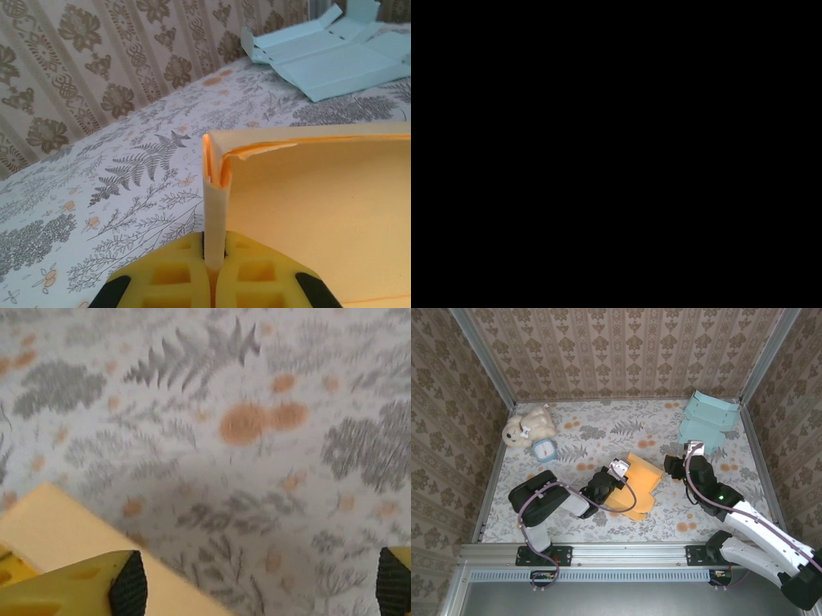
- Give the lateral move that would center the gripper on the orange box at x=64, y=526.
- Probably 9.9 cm to the left.
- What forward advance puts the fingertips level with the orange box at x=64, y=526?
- The orange box at x=64, y=526: 10.6 cm.
